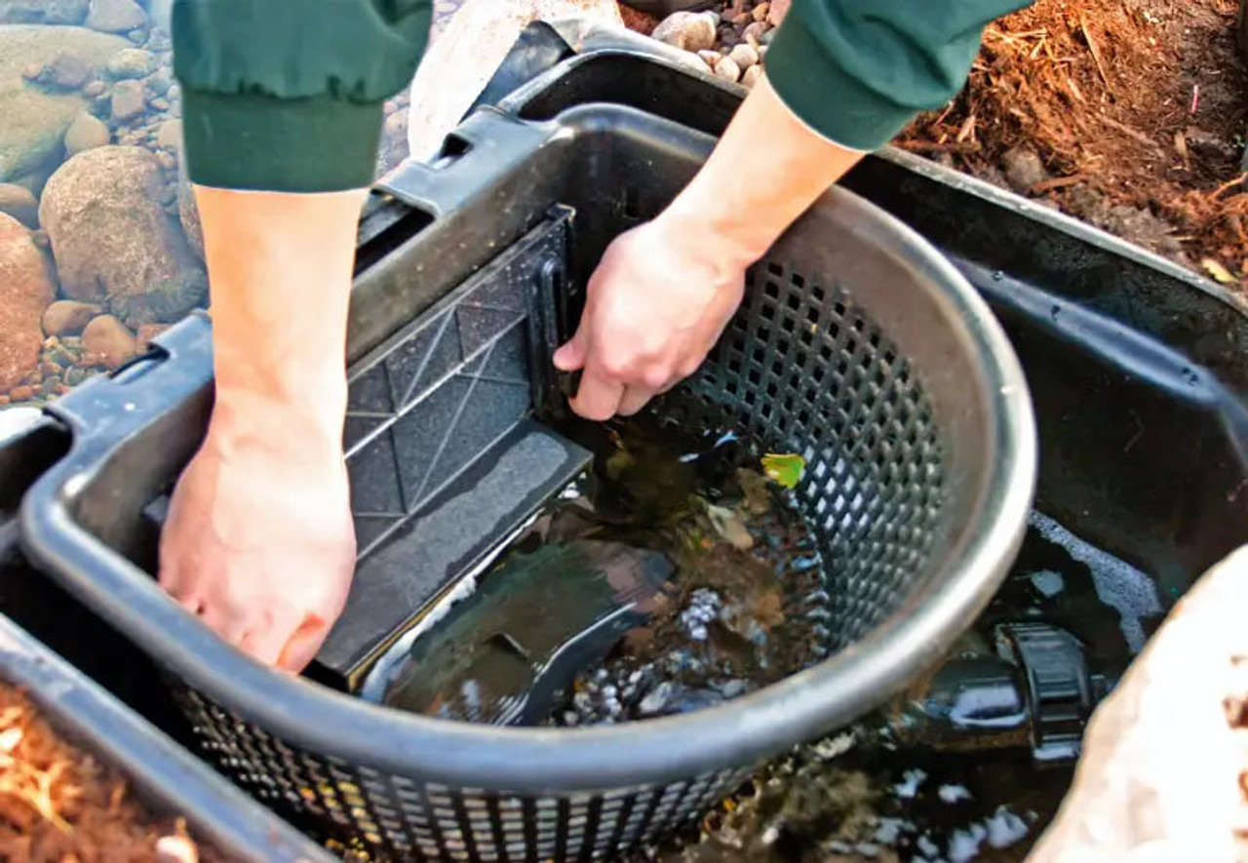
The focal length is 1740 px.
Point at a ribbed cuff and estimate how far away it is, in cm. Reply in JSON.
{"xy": [280, 141], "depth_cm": 86.3}
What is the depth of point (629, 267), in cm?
112.3
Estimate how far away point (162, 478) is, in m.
1.00
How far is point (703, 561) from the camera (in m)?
1.21
